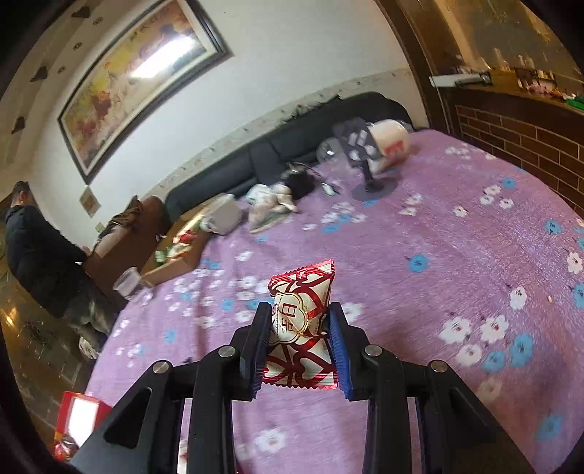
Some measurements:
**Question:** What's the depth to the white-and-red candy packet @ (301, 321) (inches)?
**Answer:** Approximately 4.2 inches.

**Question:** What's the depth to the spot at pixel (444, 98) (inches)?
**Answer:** Approximately 33.0 inches.

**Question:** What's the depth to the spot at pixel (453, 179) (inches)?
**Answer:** Approximately 10.4 inches.

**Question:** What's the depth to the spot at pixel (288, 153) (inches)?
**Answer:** Approximately 50.5 inches.

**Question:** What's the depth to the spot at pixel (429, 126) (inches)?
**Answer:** Approximately 47.6 inches.

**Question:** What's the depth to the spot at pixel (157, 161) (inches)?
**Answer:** Approximately 58.7 inches.

